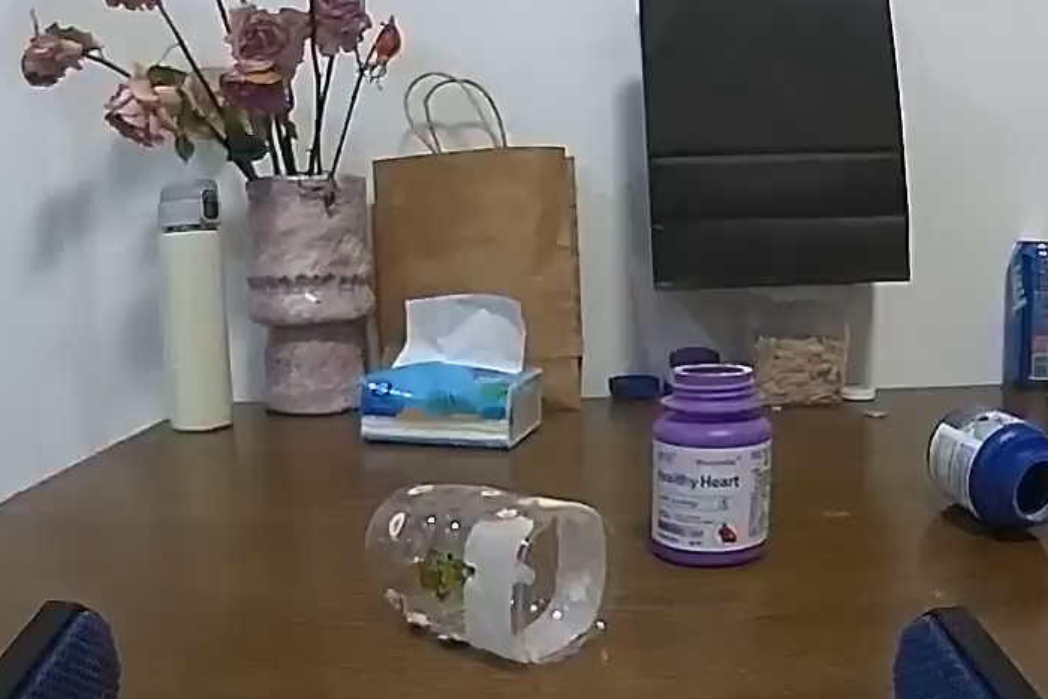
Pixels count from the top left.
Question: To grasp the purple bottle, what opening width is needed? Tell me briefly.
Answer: Width-wise, the purple bottle comes in at 2.4 inches.

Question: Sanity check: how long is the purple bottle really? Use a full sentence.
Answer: A ruler laid along the purple bottle would read about 4.1 inches.

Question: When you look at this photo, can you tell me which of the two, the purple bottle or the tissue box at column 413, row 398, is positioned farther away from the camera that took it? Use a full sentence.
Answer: Given the purple bottle and the tissue box at column 413, row 398, the farther one from the lens is the tissue box.

